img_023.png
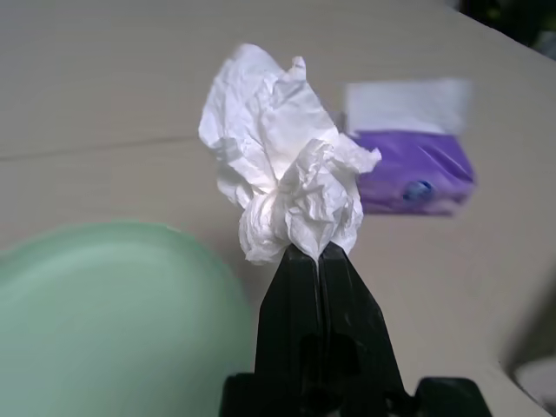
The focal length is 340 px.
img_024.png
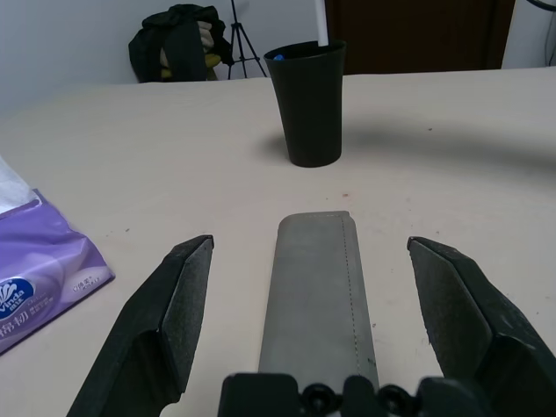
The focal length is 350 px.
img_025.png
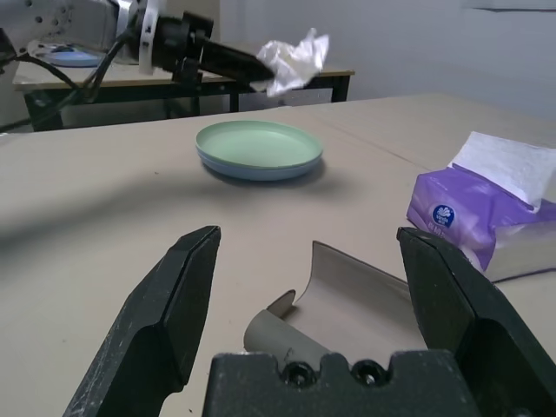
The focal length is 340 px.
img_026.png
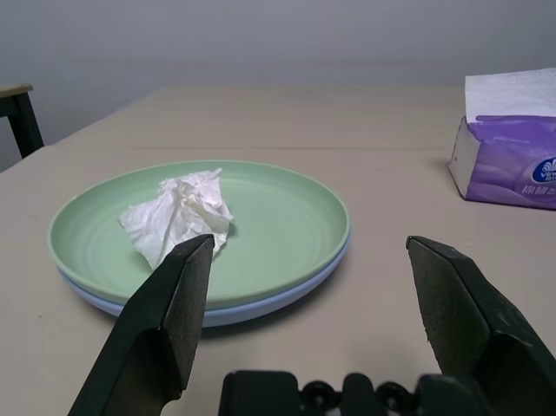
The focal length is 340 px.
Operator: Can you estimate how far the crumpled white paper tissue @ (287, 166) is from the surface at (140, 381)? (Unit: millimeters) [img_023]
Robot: 170
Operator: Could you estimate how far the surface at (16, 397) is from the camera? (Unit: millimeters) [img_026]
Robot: 142
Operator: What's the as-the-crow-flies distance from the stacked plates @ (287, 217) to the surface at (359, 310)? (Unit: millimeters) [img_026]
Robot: 92
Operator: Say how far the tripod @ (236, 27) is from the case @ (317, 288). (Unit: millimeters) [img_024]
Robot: 2058
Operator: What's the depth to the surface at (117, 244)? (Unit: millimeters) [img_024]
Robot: 314
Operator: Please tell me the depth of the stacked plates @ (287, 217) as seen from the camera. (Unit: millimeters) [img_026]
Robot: 255
